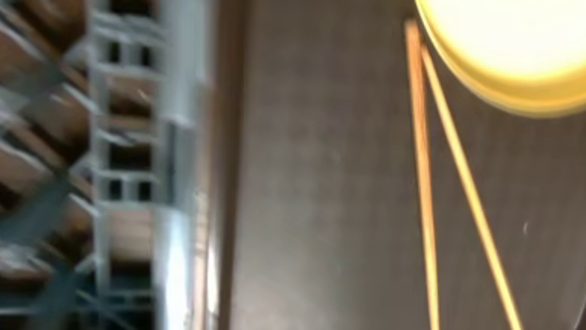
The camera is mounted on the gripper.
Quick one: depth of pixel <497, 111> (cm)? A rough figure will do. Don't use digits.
Twenty-nine centimetres
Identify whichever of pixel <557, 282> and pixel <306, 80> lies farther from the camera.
Pixel <557, 282>
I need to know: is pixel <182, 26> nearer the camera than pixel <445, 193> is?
Yes
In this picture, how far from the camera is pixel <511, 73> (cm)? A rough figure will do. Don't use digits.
Twenty-eight centimetres
